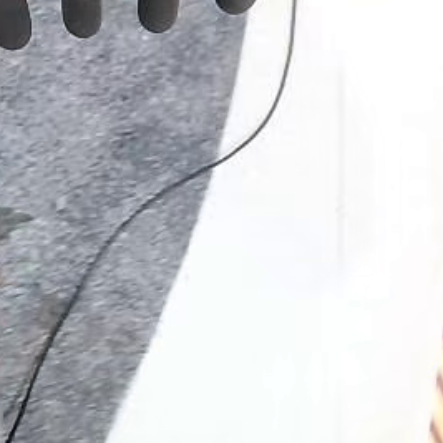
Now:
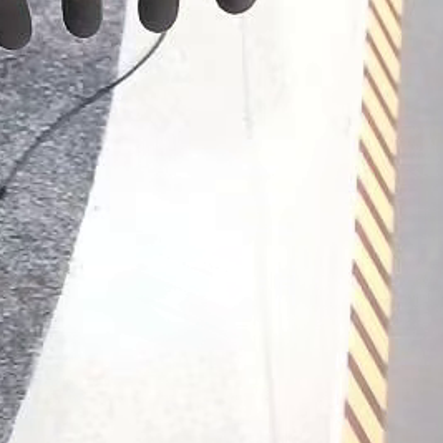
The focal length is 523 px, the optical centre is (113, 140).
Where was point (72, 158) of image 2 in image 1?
[170, 227]
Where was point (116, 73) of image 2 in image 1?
[218, 154]
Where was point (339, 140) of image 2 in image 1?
[431, 242]
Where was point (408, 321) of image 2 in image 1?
out of view
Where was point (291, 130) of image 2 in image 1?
[383, 226]
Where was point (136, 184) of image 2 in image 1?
[226, 259]
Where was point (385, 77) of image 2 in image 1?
out of view
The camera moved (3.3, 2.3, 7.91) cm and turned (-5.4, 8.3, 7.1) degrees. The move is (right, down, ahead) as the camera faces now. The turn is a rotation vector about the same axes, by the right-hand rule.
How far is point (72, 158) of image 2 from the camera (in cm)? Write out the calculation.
In image 1: (170, 227)
Lens distortion: small
Corrected for the turn = (170, 227) rotated by (5.4, -8.3, -7.1) degrees = (101, 174)
Parallax in x = 101 - 72 = 29 px
Pixels from centre = 101 - 113 = -12 px
Depth = (focal length * move right - pixels from centre * move ahead) / parallax = (523 * 3.3 - (-12) * 7.91) / 29 = (1725.9 - (-94.92)) / 29 = 1820.82 / 29 = 62.8 cm
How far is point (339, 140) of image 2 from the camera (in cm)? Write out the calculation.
In image 1: (431, 242)
Lens distortion: too large to triangulate
Depth: about 86.6 cm
